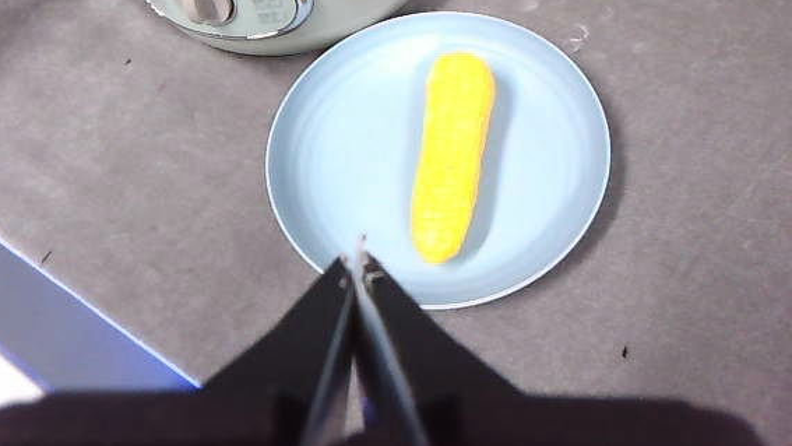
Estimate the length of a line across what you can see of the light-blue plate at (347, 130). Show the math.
True size ~ 19.9 cm
Edges: (284, 99), (596, 211)
Apparent size = sqrt((596 - 284)**2 + (211 - 99)**2) = 331 px
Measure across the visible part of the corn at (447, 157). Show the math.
True size ~ 3.4 cm
Edges: (420, 154), (481, 161)
Apparent size = sqrt((481 - 420)**2 + (161 - 154)**2) = 61 px
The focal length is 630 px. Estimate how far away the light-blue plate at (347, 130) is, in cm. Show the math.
Depth = focal length * true size / apparent size = 630 * 19.9 / 331 = 37.9 cm
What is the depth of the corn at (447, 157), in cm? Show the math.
Depth = focal length * true size / apparent size = 630 * 3.4 / 61 = 35.1 cm
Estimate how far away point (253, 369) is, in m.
0.084
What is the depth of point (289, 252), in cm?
37.7
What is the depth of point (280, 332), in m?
0.095
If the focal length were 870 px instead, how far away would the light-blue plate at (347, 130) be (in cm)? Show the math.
Depth = focal length * true size / apparent size = 870 * 19.9 / 331 = 52.3 cm
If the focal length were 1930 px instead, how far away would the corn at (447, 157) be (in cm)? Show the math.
Depth = focal length * true size / apparent size = 1930 * 3.4 / 61 = 107.6 cm
